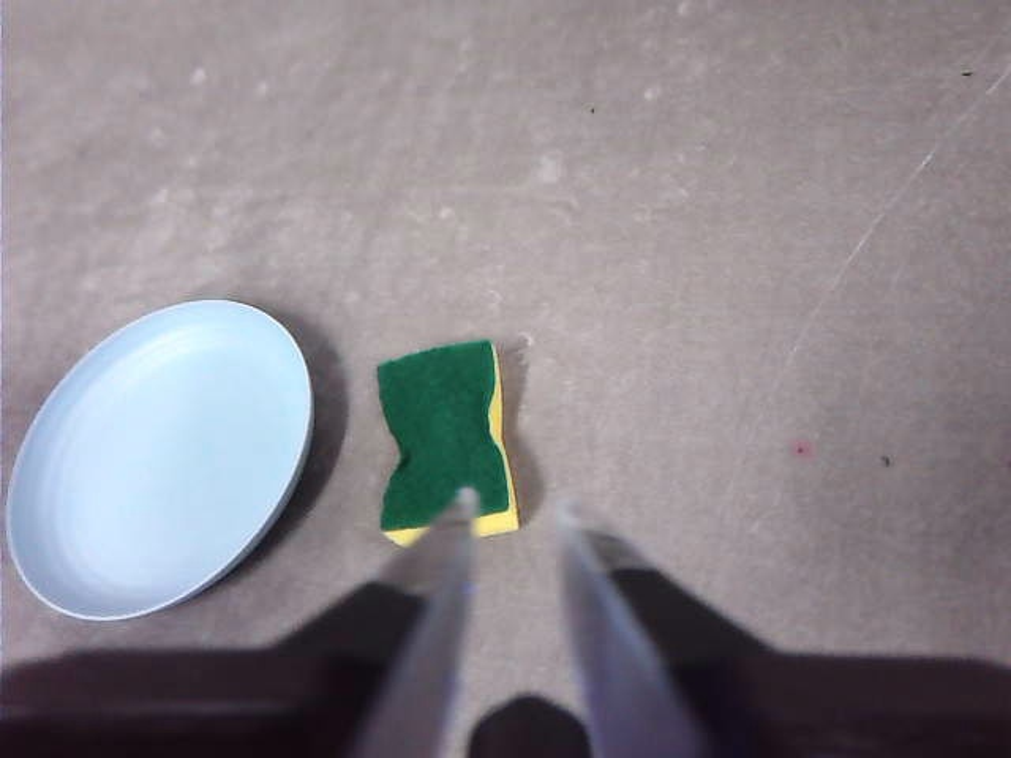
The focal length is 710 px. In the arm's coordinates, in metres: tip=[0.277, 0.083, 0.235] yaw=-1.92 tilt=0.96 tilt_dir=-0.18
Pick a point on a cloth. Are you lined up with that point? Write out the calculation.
Cloth: at (446, 439)
Going straight down, the gripper lands at: (630, 700)
Error right in the picture ≈ -0.081 m
Error up in the picture ≈ 0.120 m
Picture right, in the arm's axes = (cos(yaw), sin(yaw)) = (cos(-1.92), sin(-1.92)) = (-0.342, -0.940)
Picture up, in the arm's axes = (-sin(yaw), cos(yaw)) = (0.940, -0.342)
Move = error right · picture right + error up · picture up = -0.081 · (-0.342, -0.940) + 0.120 · (0.940, -0.342) = (0.141, 0.035) m
New position = tip + move = (0.277, 0.083) + (0.141, 0.035) = (0.418, 0.118) m
Length of the move = √(0.141² + 0.035²) = 0.145 m
Lined up (within 0.02 m)? 0.145 ≥ 0.02, so no
